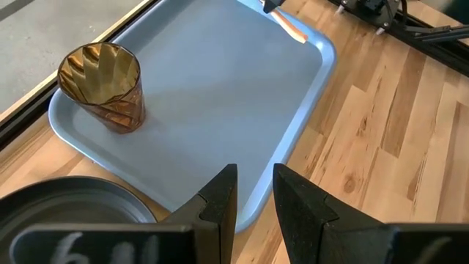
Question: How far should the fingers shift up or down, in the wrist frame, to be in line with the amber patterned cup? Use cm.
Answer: up: 2.4 cm

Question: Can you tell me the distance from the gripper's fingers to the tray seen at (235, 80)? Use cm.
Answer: 35.2 cm

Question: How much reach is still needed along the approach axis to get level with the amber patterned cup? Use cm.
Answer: 22.5 cm

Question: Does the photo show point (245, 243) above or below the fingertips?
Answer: below

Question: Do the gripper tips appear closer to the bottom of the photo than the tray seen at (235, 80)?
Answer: yes

